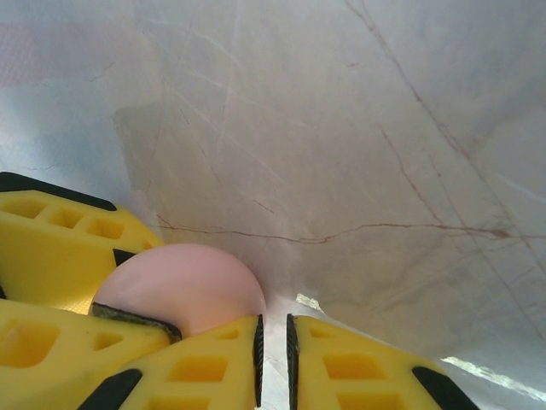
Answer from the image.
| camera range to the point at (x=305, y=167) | 7.7cm |
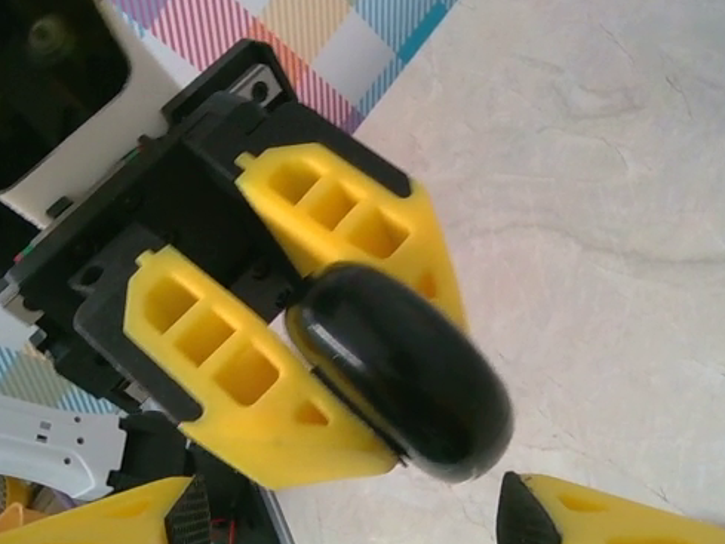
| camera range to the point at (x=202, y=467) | 53.6cm |
